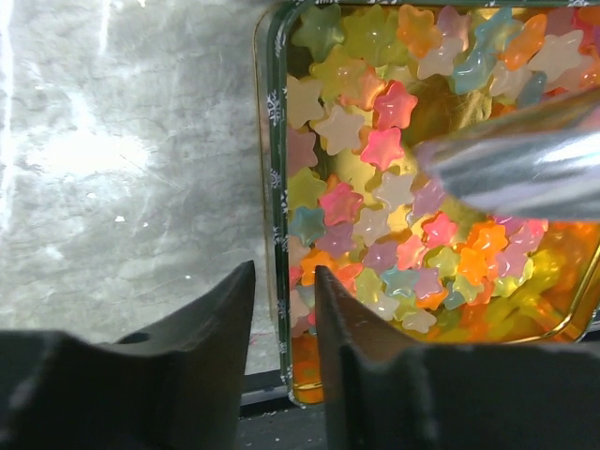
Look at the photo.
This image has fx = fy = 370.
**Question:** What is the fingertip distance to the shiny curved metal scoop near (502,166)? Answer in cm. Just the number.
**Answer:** 9.5

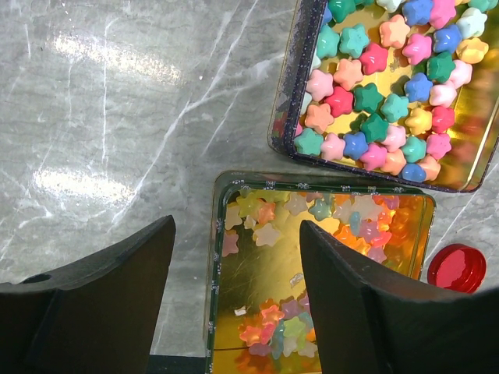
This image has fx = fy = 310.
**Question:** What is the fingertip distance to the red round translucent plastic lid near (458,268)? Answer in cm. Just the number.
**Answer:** 30.4

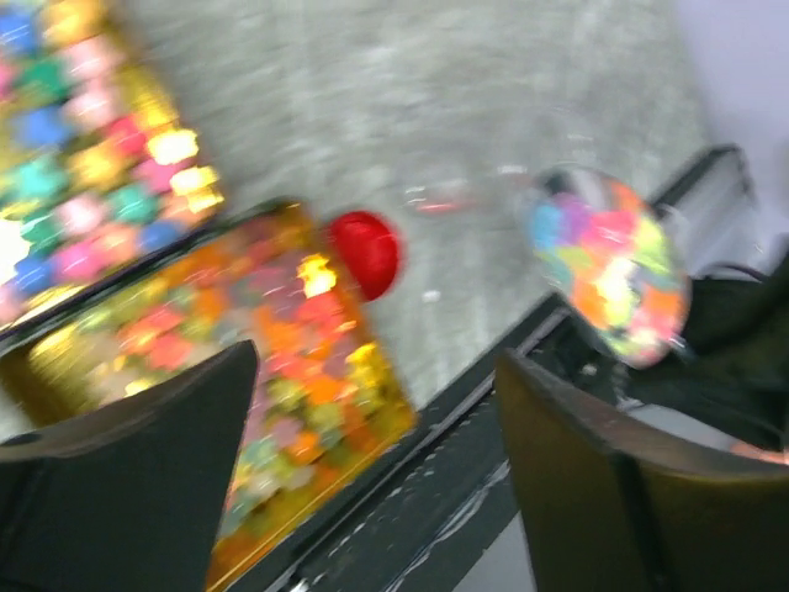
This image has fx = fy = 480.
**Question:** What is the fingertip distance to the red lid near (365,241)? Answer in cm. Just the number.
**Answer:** 20.0

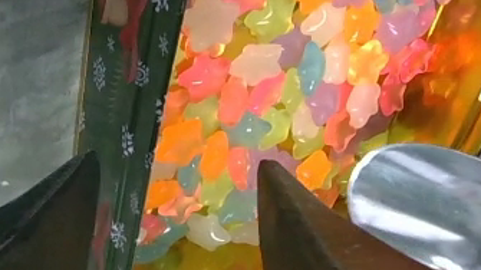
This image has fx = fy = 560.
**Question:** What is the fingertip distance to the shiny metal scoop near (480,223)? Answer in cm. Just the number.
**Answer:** 15.7

